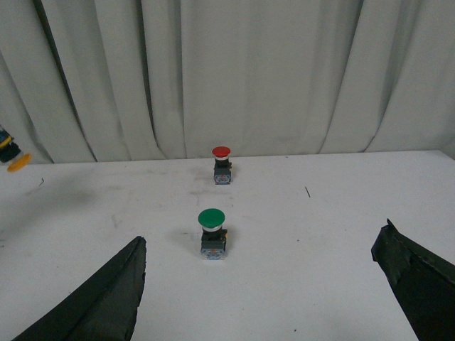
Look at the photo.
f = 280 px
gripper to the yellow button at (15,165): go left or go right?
left
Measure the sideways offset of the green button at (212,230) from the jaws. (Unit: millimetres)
left by 31 mm
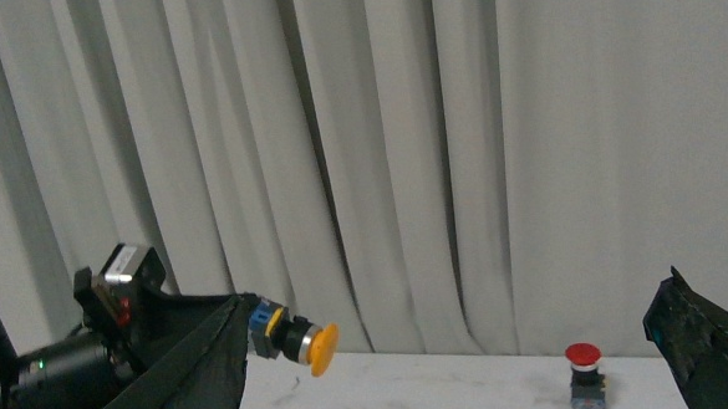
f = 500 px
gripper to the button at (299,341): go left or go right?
left
